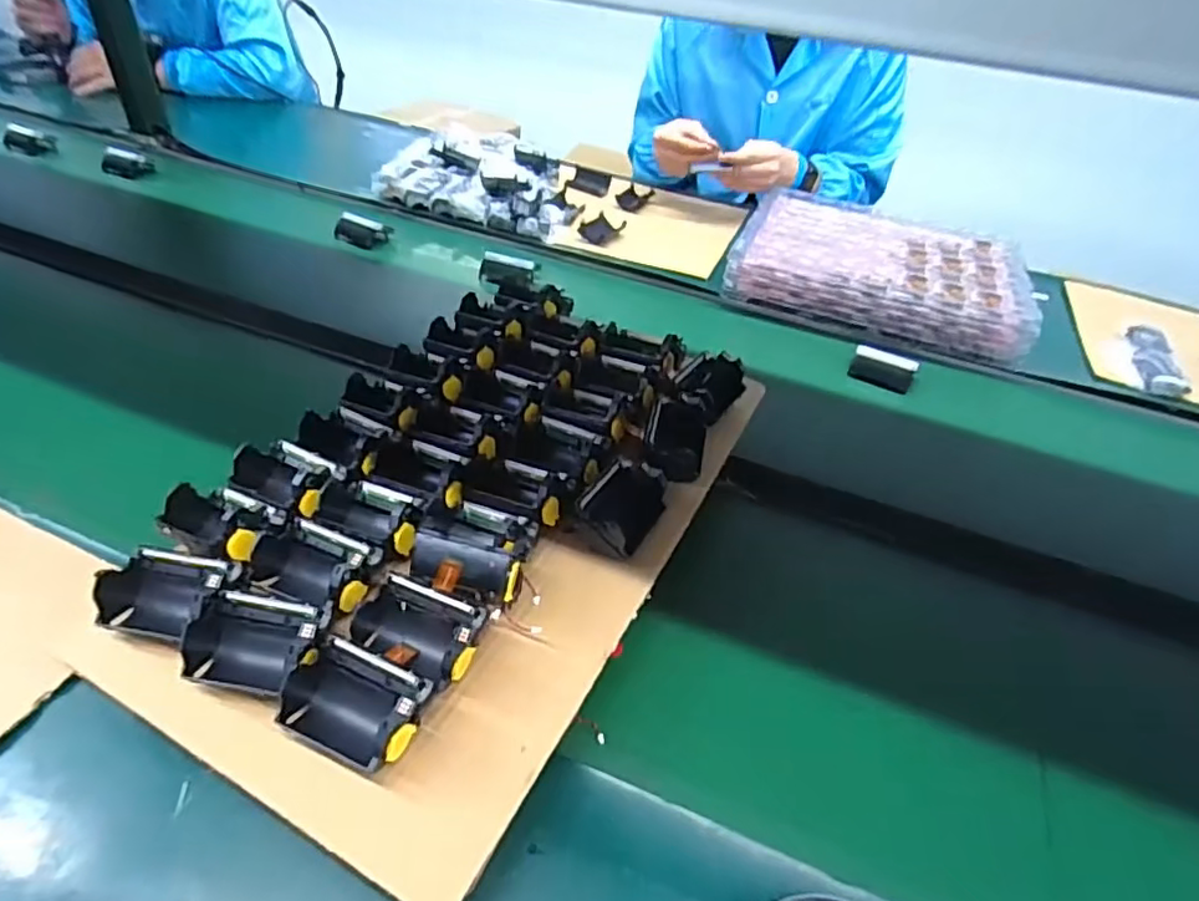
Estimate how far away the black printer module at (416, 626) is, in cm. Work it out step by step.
Edges: (366, 600), (472, 661)
True span ≈ 7.5 cm
Span in the image = √((472 − 366)² + (661 − 600)²) = 122 px
Focal length ≈ 700 px
Depth = focal length × true span ÷ span in the image = 700 × 7.5 ÷ 122 = 43.0 cm
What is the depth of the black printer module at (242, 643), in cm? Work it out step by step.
Edges: (186, 628), (308, 654)
True span ≈ 7.2 cm
Span in the image = √((308 − 186)² + (654 − 628)²) = 125 px
Depth = focal length × true span ÷ span in the image = 700 × 7.2 ÷ 125 = 40.3 cm
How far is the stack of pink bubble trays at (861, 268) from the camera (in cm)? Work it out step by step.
Edges: (730, 246), (1041, 322)
True span ≈ 43.6 cm
Span in the image = √((1041 − 730)² + (322 − 246)²) = 320 px
Depth = focal length × true span ÷ span in the image = 700 × 43.6 ÷ 320 = 95.4 cm
